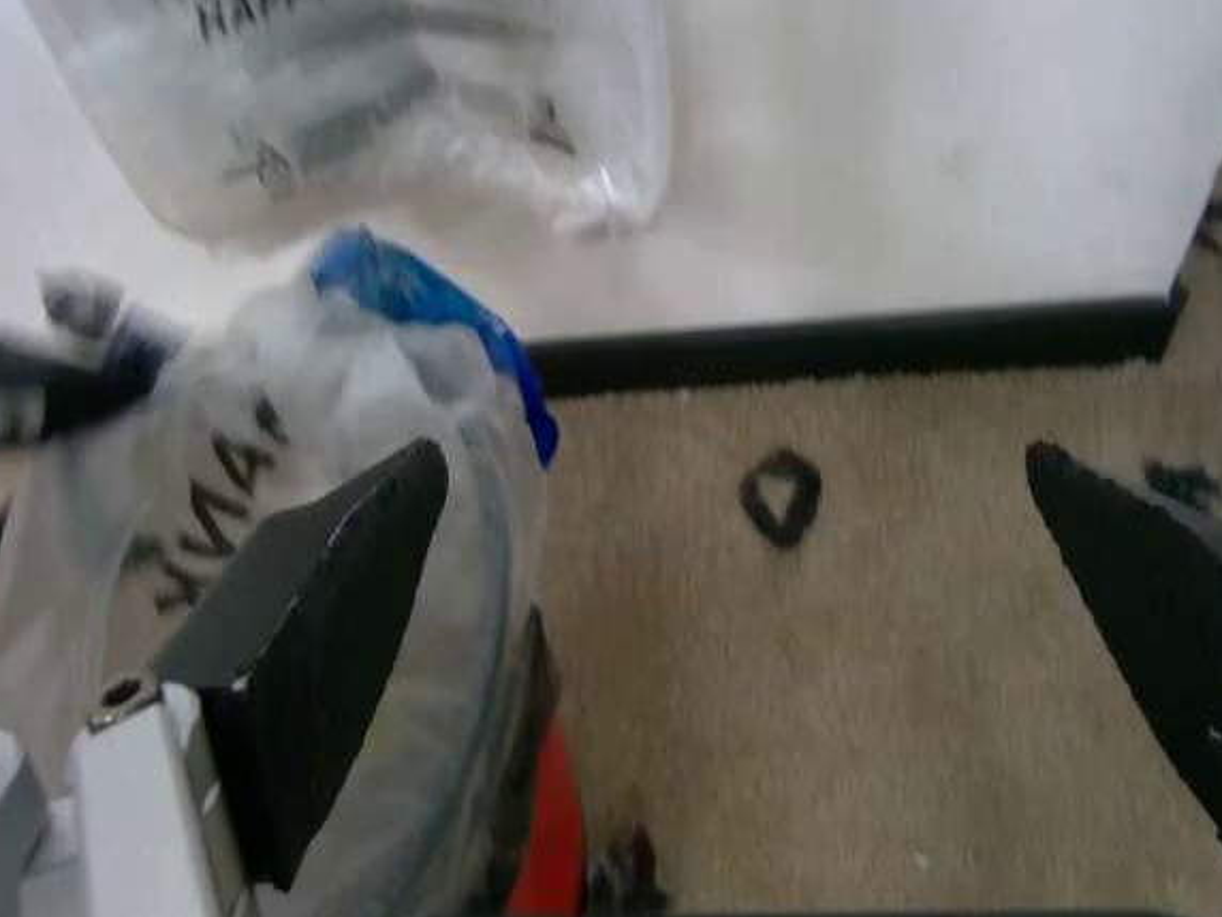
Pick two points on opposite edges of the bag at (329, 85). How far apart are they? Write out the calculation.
Real size ≈ 31.1 cm
Opposite edges: (71, 85), (667, 85)
Size in the image = 667 − 71 = 596 px
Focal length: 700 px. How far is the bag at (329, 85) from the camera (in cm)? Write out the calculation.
Distance from the camera = focal length × real size ÷ size in the image = 700 × 31.1 ÷ 596 = 36.5 cm
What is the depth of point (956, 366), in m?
0.58
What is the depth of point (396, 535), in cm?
10.3
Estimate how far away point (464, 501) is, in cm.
25.8
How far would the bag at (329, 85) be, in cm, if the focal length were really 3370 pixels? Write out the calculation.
Distance from the camera = focal length × real size ÷ size in the image = 3370 × 31.1 ÷ 596 = 175.9 cm
